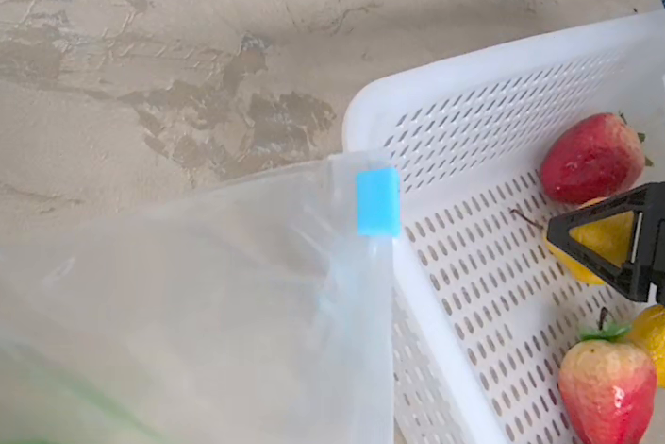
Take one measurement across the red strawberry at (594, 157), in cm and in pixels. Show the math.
Actual span ≈ 7.1 cm
Edges: (540, 177), (639, 142)
Span in the image = sqrt((639 - 540)^2 + (177 - 142)^2) = 105 px
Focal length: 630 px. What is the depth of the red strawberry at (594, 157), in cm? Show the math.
Distance = focal length * actual span / span in the image = 630 * 7.1 / 105 = 42.6 cm
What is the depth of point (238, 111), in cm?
37.0
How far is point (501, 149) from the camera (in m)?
0.43
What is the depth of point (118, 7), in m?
0.35
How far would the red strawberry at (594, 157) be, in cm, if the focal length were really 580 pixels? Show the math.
Distance = focal length * actual span / span in the image = 580 * 7.1 / 105 = 39.2 cm
